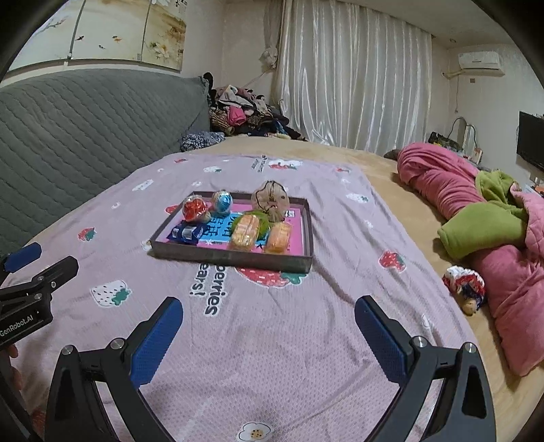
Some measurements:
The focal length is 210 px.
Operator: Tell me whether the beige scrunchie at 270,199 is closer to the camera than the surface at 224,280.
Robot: nope
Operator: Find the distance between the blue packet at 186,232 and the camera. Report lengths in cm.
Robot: roughly 39 cm
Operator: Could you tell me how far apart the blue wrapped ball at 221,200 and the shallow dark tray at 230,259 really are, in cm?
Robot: roughly 17 cm
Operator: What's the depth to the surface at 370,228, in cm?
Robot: roughly 46 cm
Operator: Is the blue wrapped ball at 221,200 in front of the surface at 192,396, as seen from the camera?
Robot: nope
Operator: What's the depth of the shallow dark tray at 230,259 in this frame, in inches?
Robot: roughly 14 in
